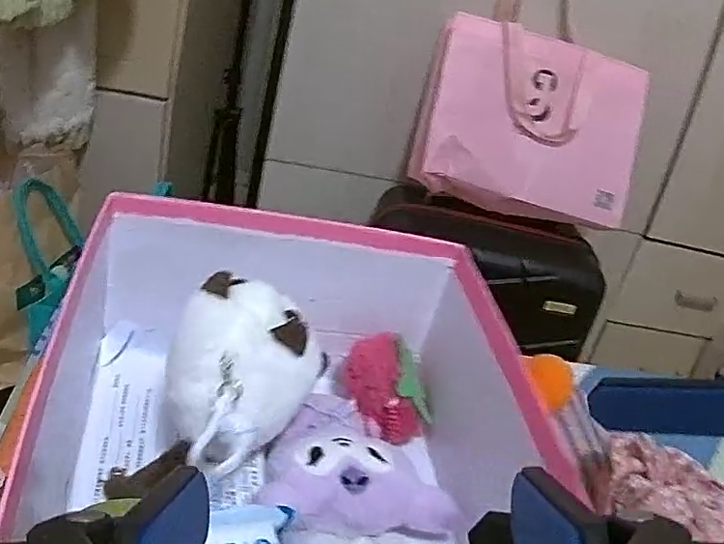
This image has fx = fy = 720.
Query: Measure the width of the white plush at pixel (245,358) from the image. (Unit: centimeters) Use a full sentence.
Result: From the image, the width of the white plush at pixel (245,358) is estimated at 6.5 centimeters.
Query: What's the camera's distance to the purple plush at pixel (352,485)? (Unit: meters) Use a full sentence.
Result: The purple plush at pixel (352,485) sits 0.330 meters from the camera.
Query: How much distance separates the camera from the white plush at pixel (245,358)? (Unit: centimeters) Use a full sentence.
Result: The white plush at pixel (245,358) has a depth from the camera of 31.3 centimeters.
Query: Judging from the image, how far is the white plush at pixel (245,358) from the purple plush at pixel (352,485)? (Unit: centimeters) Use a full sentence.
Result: The estimated distance from the purple plush at pixel (352,485) to the white plush at pixel (245,358) is 7.8 centimeters.
